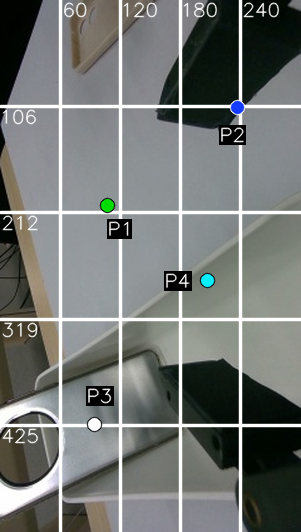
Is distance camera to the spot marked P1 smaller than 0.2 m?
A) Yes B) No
B) No
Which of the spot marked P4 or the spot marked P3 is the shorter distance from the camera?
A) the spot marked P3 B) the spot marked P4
B) the spot marked P4
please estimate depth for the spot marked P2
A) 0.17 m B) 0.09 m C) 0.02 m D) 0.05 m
B) 0.09 m
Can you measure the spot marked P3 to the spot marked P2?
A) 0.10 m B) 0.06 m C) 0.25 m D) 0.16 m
C) 0.25 m
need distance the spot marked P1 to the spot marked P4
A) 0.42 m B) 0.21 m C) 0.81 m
B) 0.21 m
